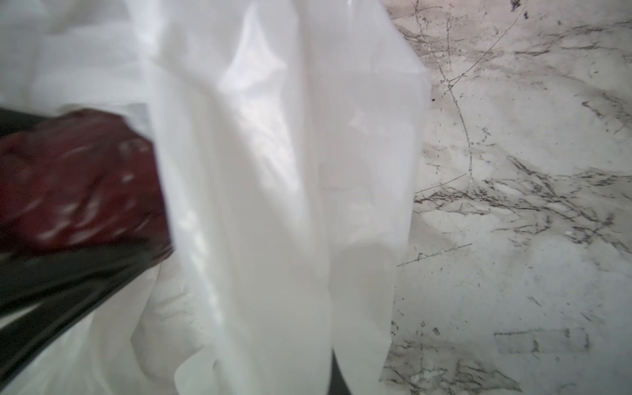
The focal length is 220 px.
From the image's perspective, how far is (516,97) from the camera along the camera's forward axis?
20.7 cm

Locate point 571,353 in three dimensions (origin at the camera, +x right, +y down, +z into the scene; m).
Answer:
(0.177, 0.101, 0.149)

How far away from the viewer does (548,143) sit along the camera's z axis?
19.1cm

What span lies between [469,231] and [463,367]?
89 millimetres

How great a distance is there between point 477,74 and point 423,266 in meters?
0.185

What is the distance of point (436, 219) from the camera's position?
182 millimetres

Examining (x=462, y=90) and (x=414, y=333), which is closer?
(x=414, y=333)

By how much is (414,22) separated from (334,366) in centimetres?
30.6

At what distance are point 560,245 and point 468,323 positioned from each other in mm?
92

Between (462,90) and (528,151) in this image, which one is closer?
(528,151)

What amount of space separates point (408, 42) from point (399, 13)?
0.138ft

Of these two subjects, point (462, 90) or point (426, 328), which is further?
point (462, 90)

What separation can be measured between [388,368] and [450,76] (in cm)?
24.7

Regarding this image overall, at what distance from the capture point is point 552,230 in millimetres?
171

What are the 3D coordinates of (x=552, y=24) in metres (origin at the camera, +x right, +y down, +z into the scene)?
(0.251, -0.159, 0.226)

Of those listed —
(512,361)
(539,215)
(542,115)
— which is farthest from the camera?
(542,115)

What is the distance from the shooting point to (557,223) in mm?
172

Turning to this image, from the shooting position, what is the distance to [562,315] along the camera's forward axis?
0.155 meters

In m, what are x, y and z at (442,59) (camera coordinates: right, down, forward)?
(0.138, -0.127, 0.227)

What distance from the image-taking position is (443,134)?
0.665ft

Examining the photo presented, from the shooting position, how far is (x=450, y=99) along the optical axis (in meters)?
0.212

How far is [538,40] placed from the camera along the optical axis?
0.222 meters

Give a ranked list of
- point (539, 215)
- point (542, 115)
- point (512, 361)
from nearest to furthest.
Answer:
point (512, 361) < point (539, 215) < point (542, 115)
